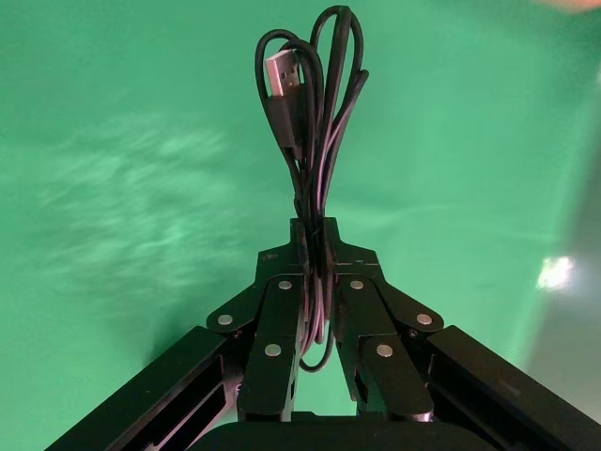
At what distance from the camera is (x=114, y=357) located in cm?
26.1

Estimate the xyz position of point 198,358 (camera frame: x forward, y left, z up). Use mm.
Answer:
(87, 22, -29)

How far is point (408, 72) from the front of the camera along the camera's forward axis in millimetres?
272

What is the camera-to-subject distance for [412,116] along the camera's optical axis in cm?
27.9

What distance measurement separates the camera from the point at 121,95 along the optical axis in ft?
0.761

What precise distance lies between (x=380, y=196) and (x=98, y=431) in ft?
0.788

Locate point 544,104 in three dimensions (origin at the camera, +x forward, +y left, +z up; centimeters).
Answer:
(30.3, -17.8, 8.8)

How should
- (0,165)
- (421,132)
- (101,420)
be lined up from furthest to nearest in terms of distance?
(421,132) > (0,165) > (101,420)

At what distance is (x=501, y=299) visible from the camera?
330 millimetres

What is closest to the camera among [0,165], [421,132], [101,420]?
[101,420]

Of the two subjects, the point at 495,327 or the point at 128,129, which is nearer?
the point at 128,129

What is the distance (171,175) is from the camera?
0.247 metres

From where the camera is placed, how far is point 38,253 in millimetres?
238

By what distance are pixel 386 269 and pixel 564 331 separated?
18.4 centimetres

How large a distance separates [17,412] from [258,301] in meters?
0.244

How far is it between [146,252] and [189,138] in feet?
0.247

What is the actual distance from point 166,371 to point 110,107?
19.5 cm

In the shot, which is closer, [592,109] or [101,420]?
[101,420]

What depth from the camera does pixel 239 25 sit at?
0.240 meters

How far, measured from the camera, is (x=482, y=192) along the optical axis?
30.5 cm

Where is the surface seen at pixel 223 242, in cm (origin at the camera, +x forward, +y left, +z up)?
(26.4, 5.0, -1.1)

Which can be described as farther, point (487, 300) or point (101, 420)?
point (487, 300)

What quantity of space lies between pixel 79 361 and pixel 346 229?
0.194m
